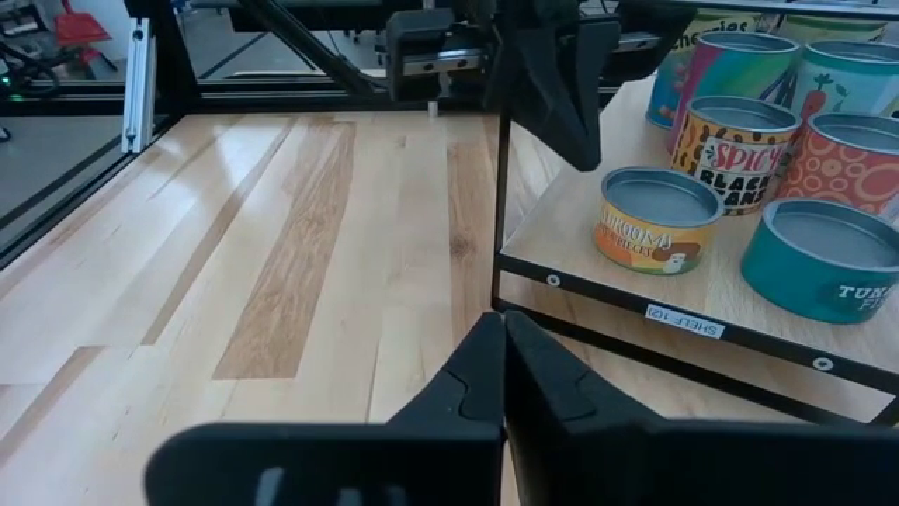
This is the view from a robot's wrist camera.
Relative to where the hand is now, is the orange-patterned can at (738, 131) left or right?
right

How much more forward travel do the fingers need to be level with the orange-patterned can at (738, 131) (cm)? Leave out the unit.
18.8

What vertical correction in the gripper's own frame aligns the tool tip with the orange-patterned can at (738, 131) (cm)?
up by 3.1

